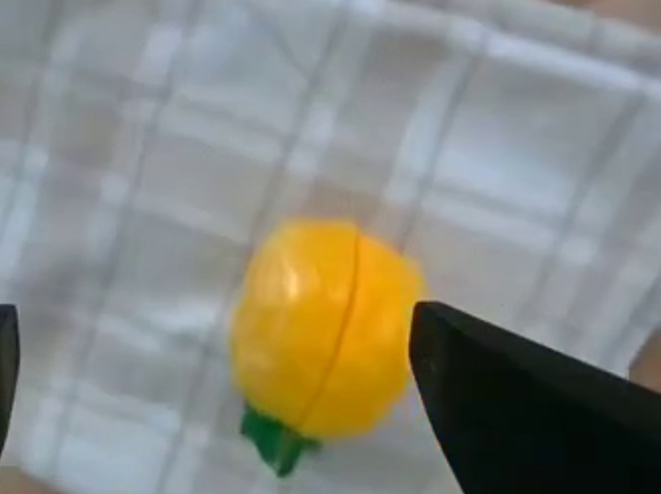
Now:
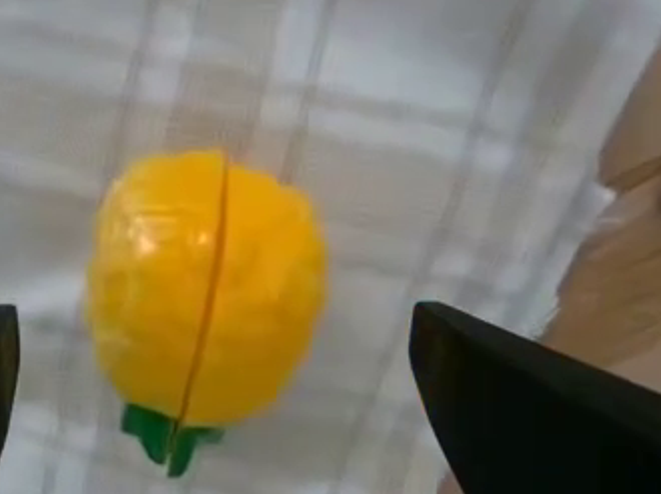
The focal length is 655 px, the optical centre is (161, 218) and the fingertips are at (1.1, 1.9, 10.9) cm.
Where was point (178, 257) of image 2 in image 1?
[317, 303]
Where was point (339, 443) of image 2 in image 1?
[419, 474]
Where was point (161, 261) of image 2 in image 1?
[303, 304]
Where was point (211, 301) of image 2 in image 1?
[340, 341]
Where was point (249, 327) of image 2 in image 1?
[365, 365]
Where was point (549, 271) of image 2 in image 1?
[622, 350]
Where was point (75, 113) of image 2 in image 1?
[235, 176]
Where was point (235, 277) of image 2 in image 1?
[360, 324]
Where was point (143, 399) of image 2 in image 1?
[271, 410]
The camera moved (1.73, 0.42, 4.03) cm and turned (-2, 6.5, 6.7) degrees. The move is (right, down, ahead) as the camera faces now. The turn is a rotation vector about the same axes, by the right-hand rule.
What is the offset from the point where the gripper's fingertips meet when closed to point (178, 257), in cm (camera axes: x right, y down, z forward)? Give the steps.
In image 1: (317, 303)
Lens distortion: small
Without the rotation = (317, 303) rotated by (2, -6.5, -6.7) degrees = (247, 264)
Disparity in x = 247 − 178 = 69 px
Pixels from centre = 247 − 161 = 86 px
Depth = (focal length × move right − pixels from centre × move ahead) / disparity = (655 × 1.73 − 86 × 4.03) / 69 = (1133.15 − 346.58) / 69 = 786.57 / 69 = 11.4 cm
Right of the camera = (x − centre x) × depth / focal length = (178 − 161) × 11.4 / 655 = 0.3 cm
Down from the camera = (y − centre y) × depth / focal length = (257 − 218) × 11.4 / 655 = 0.7 cm
Offset = (right, down, depth) − fingertips = (0.3, 0.7, 11.4) − (1.1, 1.9, 10.9) = (-0.8, -1.2, 0.5) cm
Would closing now pinch that exact spot? maybe
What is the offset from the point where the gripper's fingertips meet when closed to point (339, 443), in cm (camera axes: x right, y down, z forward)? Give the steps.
In image 1: (419, 474)
Lens distortion: small
Without the rotation = (419, 474) rotated by (2, -6.5, -6.7) degrees = (359, 413)
Disparity in y = 413 − 443 = -30 px
Pixels from centre = 413 − 218 = 195 px
Depth = (focal length × move down − pixels from centre × move ahead) / disparity = (655 × 0.42 − 195 × 4.03) / (-30) = (275.1 − 785.85) / (-30) = -510.75 / (-30) = 17.0 cm
Right of the camera = (x − centre x) × depth / focal length = (339 − 161) × 17.0 / 655 = 4.6 cm
Down from the camera = (y − centre y) × depth / focal length = (443 − 218) × 17.0 / 655 = 5.8 cm
Offset = (right, down, depth) − fingertips = (4.6, 5.8, 17.0) − (1.1, 1.9, 10.9) = (3.5, 3.9, 6.1) cm
Would closing now pinch that exact spot? no
